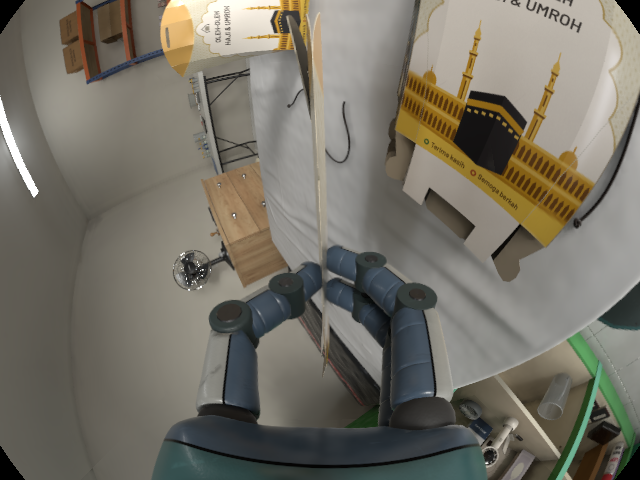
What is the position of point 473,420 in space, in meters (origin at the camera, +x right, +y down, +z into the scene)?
(0.592, 0.696, 0.544)

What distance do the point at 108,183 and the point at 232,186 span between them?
6.709 ft

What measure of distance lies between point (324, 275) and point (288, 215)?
1.915 ft

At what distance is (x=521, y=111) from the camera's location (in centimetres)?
7.7

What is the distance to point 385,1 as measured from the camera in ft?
0.460

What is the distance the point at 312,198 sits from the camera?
487 millimetres

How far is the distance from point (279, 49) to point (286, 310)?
368 mm

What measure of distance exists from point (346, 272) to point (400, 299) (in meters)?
0.033

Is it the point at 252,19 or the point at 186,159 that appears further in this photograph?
the point at 186,159

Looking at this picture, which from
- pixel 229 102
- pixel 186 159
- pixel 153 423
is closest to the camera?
pixel 153 423

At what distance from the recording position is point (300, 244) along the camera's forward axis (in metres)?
0.683

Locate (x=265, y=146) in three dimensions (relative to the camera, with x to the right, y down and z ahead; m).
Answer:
(-0.158, -0.272, 0.616)

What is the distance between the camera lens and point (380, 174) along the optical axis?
28.3cm

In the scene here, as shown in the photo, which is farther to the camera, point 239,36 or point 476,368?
point 476,368

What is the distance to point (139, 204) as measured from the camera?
83.98 inches

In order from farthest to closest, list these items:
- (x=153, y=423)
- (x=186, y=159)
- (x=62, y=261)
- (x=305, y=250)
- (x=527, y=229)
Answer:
(x=186, y=159) → (x=62, y=261) → (x=153, y=423) → (x=305, y=250) → (x=527, y=229)

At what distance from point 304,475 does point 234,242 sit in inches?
49.69

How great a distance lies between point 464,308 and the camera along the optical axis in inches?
9.32

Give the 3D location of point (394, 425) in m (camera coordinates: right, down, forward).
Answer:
(0.017, 0.041, 0.037)

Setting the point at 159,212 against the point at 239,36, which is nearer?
the point at 239,36

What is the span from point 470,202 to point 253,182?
159.7 centimetres

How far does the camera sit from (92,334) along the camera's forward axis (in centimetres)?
106.7

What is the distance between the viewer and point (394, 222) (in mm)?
296
